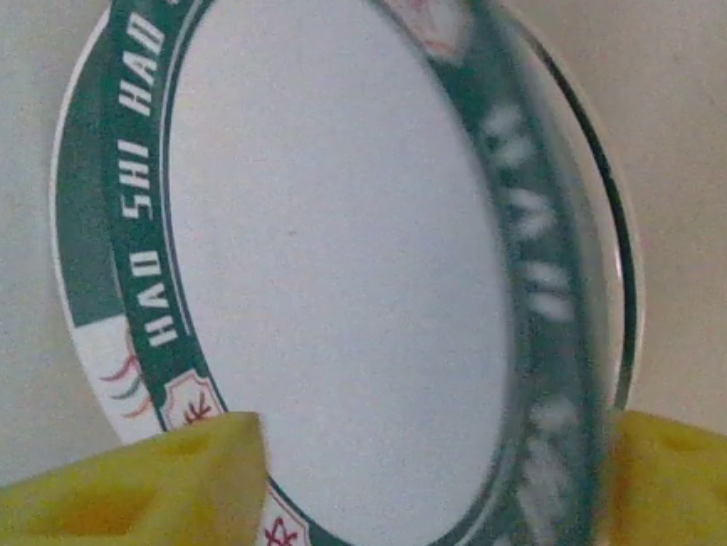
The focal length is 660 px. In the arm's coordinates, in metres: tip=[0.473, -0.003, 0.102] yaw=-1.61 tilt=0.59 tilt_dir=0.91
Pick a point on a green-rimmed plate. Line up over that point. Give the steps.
Green-rimmed plate: at (353, 264)
Going straight down, the gripper lands at: (589, 303)
Offset right in the picture: about -0.055 m
Offset up in the picture: about 0.010 m
Picture right, in the arm's axes = (cos(yaw), sin(yaw)) = (cos(-1.61), sin(-1.61)) = (-0.039, -0.999)
Picture up, in the arm's axes = (-sin(yaw), cos(yaw)) = (0.999, -0.039)
Move = offset right * picture right + offset up * picture up = -0.055 * (-0.039, -0.999) + 0.010 * (0.999, -0.039) = (0.012, 0.055) m
Target = tip + move = (0.473, -0.003) + (0.012, 0.055) = (0.485, 0.052) m
Distance to move = sqrt(0.012^2 + 0.055^2) = 0.056 m
Lined up before moving (within 0.02 m)? 0.056 >= 0.02, so no
